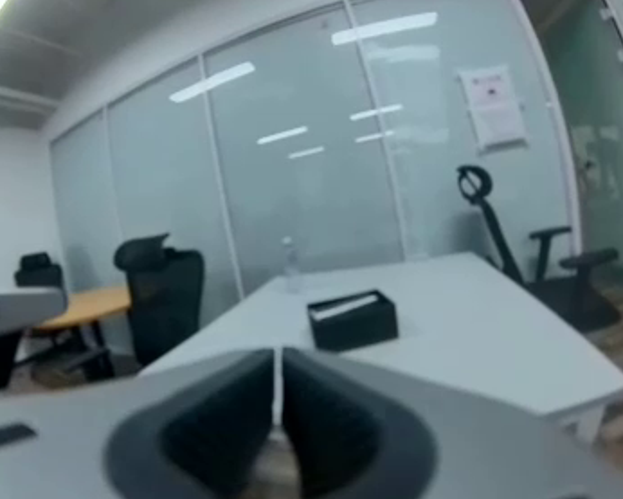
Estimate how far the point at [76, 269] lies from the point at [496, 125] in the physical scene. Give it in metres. 3.84
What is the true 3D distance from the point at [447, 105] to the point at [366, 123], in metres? 0.49
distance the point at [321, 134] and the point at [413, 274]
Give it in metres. 0.98
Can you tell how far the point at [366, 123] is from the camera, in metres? 1.48
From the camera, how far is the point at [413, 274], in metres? 1.08
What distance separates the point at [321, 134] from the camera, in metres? 1.55
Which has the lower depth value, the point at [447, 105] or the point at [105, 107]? point at [447, 105]
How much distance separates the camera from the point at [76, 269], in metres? 2.31
